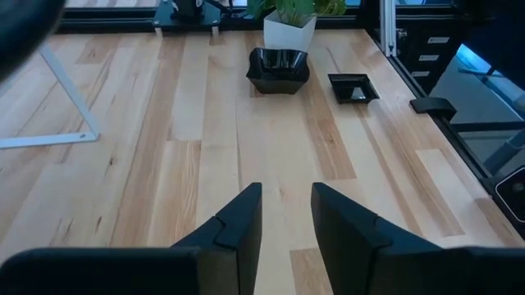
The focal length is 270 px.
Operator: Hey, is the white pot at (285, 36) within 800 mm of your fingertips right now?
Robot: Yep.
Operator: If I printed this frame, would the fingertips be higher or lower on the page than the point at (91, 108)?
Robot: Lower.
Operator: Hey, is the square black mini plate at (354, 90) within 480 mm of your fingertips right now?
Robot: Yep.
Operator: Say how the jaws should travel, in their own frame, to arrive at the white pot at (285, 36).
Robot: Right by 21 mm, up by 82 mm and forward by 360 mm.
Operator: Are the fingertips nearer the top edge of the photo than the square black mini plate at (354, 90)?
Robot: Nope.
